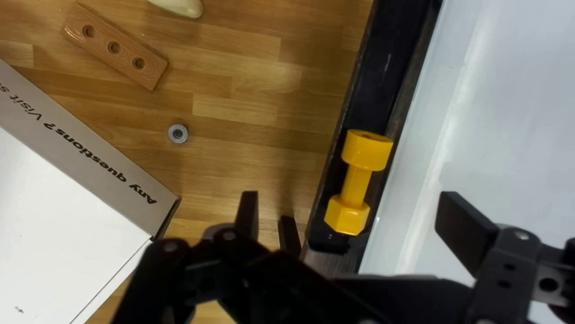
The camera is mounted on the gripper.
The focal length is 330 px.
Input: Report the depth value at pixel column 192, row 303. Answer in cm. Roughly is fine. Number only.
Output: 11
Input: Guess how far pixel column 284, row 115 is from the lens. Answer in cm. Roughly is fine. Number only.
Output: 44
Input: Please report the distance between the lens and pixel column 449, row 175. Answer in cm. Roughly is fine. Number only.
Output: 23
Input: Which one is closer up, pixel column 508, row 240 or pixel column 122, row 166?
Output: pixel column 508, row 240
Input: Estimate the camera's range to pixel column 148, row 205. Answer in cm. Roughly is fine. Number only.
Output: 38
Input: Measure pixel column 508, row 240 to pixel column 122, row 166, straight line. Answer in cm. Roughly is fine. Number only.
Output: 41
